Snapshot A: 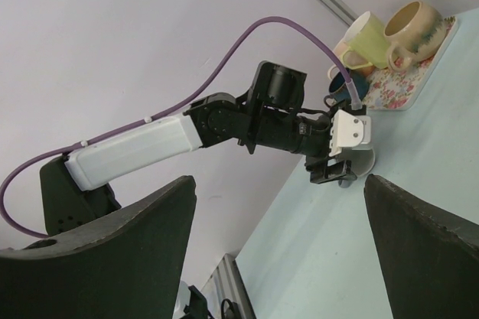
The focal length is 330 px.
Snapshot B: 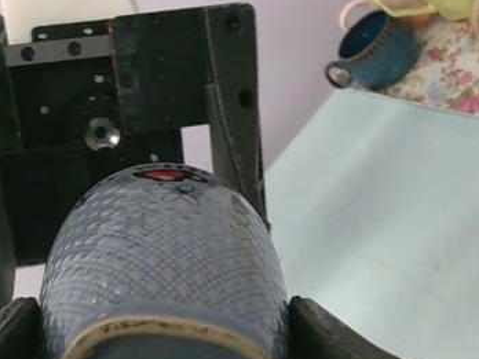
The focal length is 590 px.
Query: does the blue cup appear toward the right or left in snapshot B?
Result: Right.
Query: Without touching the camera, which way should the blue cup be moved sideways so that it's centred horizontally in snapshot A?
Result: Left.
